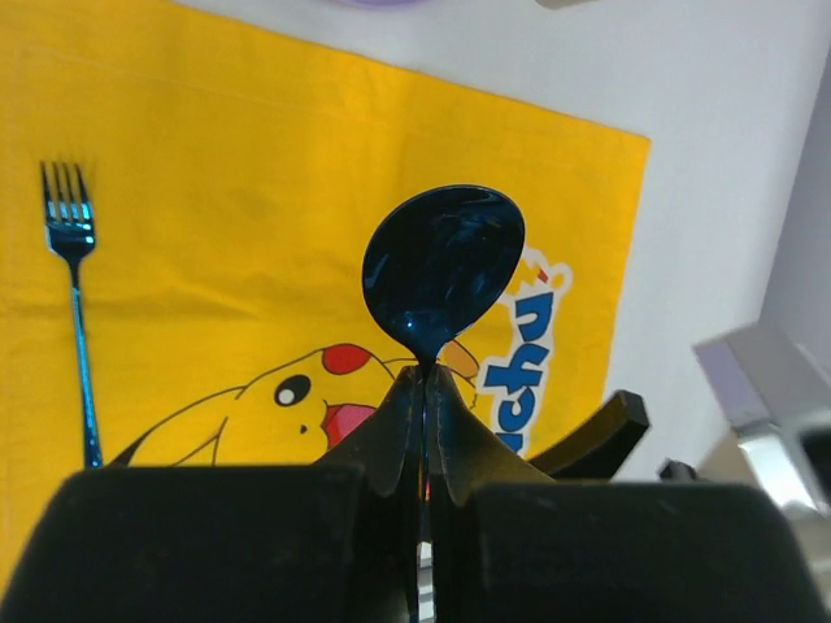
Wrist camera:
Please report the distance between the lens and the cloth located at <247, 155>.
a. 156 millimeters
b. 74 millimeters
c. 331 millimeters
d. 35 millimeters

c.

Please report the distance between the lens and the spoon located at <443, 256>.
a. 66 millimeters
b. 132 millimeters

b.

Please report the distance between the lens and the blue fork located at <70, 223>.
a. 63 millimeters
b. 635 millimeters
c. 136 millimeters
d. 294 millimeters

d.

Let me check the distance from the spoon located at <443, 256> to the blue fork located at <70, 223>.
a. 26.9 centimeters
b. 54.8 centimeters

a.

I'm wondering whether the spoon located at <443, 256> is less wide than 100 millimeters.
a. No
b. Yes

b.

